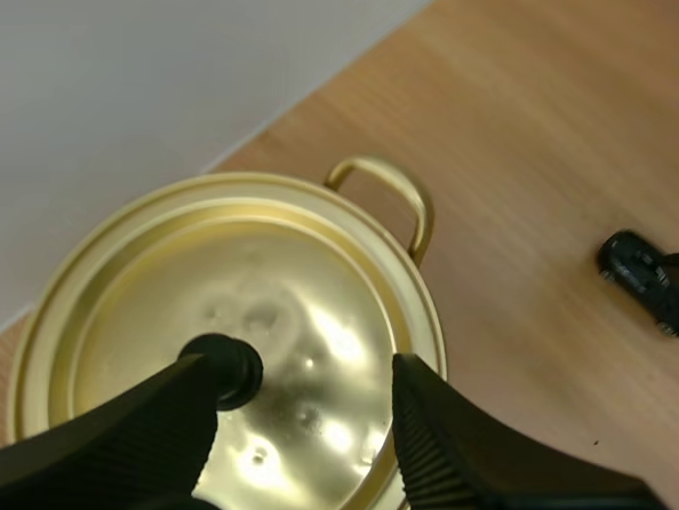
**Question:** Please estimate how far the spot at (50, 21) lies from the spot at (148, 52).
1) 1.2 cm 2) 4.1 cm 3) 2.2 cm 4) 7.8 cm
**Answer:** 2)

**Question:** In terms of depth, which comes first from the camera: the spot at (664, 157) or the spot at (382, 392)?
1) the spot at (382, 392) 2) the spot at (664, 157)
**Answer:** 1)

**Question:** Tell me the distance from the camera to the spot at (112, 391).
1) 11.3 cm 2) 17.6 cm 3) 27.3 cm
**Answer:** 2)

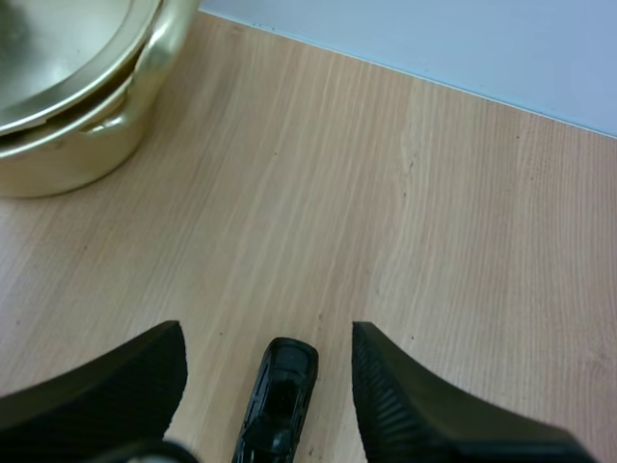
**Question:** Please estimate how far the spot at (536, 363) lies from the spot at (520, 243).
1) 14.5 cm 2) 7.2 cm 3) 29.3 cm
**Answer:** 2)

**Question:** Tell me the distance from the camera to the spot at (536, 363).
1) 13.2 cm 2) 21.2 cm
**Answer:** 2)

